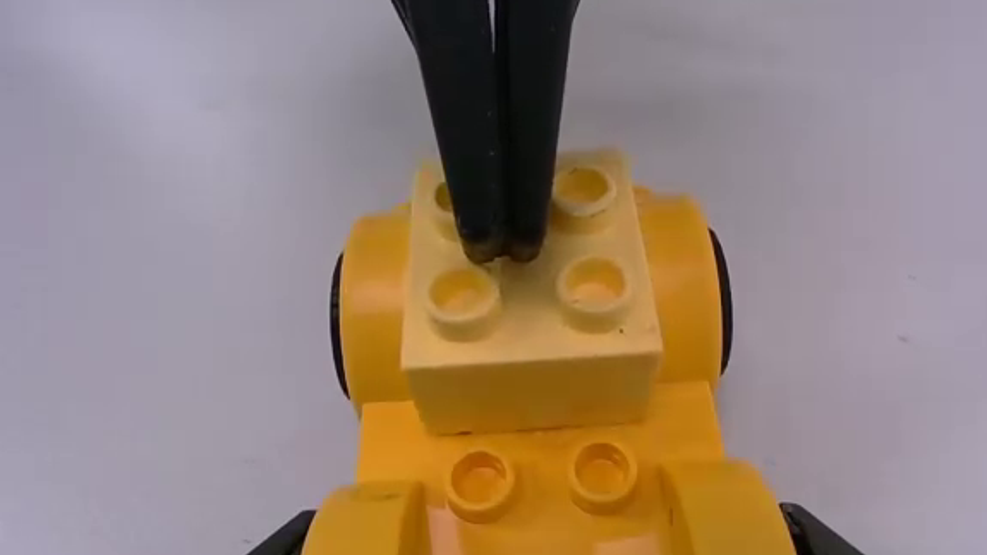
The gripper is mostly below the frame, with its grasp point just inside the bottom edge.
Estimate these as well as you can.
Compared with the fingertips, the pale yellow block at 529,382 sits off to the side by 0.003 m left.
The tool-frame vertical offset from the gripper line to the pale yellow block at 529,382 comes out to 0.025 m up.
